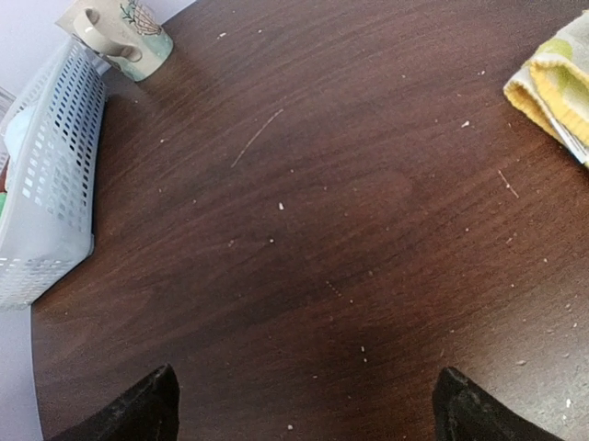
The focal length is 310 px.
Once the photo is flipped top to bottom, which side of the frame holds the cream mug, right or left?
left
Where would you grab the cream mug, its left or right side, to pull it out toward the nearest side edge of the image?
left
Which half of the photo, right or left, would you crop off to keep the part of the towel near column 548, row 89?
left
